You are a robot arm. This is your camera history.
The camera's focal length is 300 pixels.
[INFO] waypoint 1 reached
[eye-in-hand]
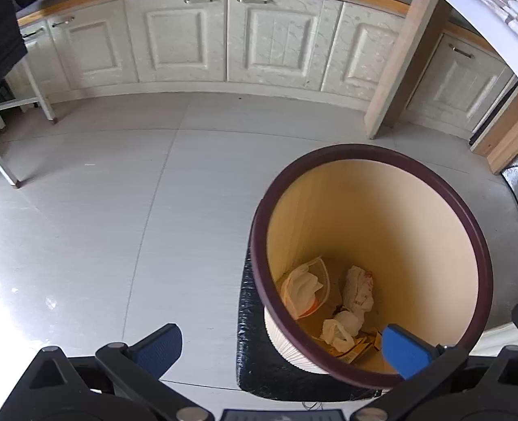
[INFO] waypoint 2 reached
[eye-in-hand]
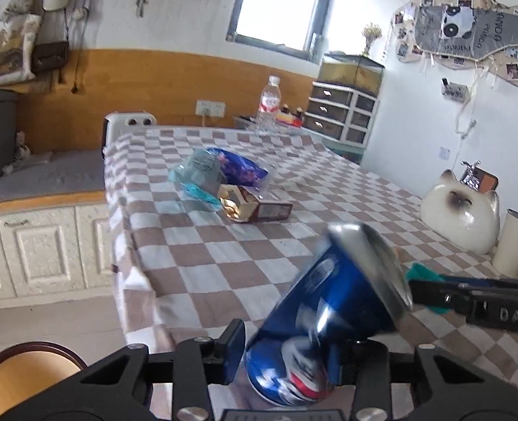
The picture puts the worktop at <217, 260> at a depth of 27.9 centimetres.
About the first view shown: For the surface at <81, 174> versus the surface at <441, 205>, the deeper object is the surface at <81, 174>.
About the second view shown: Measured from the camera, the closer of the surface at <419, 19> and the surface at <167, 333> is the surface at <167, 333>.
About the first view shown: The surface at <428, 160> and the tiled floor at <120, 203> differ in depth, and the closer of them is the tiled floor at <120, 203>.
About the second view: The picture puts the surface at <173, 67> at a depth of 146.0 centimetres.
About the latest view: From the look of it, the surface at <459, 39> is 98.1 centimetres from the camera.
